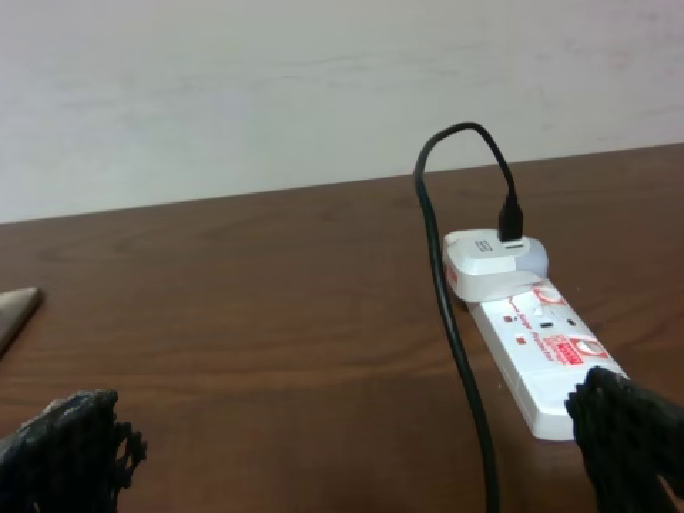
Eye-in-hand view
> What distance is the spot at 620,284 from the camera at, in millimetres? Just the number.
385
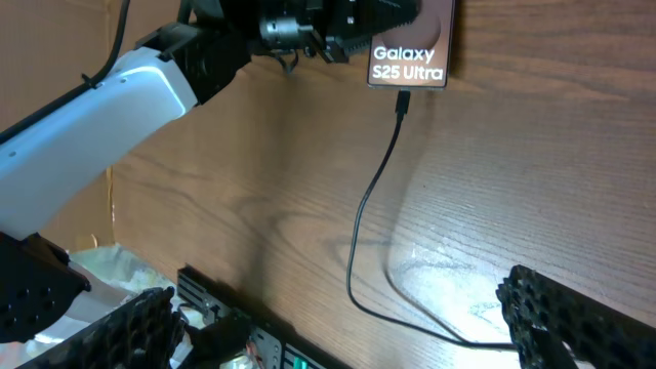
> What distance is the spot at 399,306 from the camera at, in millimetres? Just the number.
405
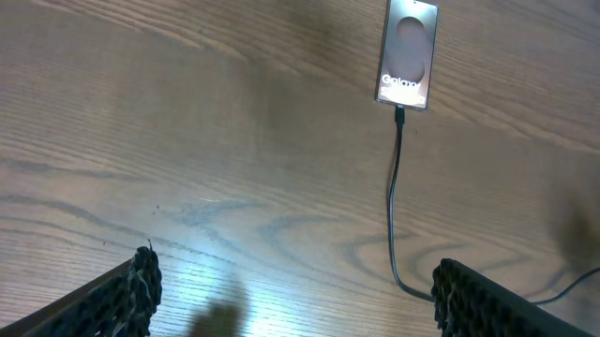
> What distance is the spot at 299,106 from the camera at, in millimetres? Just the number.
413
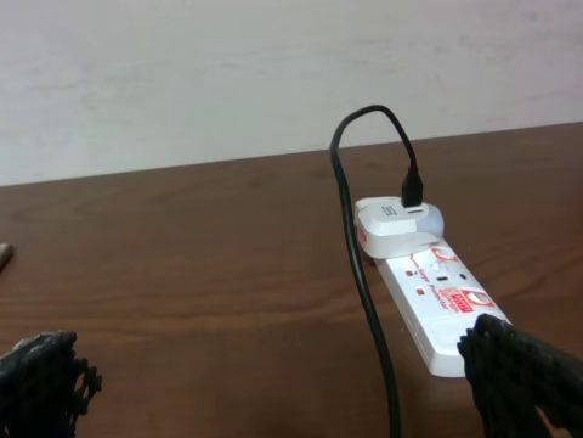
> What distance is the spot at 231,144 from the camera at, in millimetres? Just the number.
600
